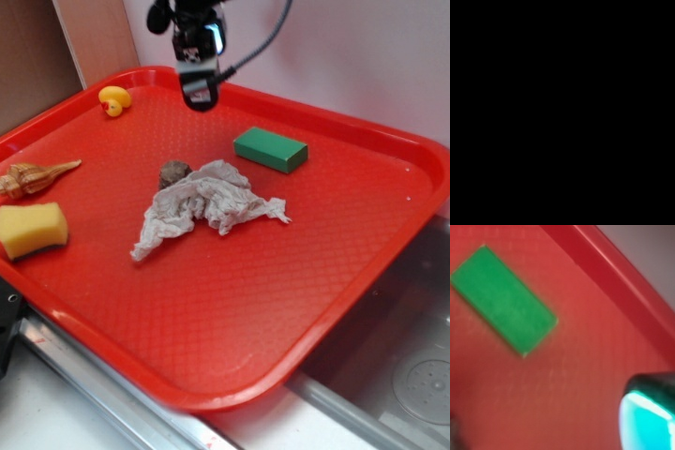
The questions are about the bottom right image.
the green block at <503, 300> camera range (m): 0.135
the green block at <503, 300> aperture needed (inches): 1.2
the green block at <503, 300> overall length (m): 0.061
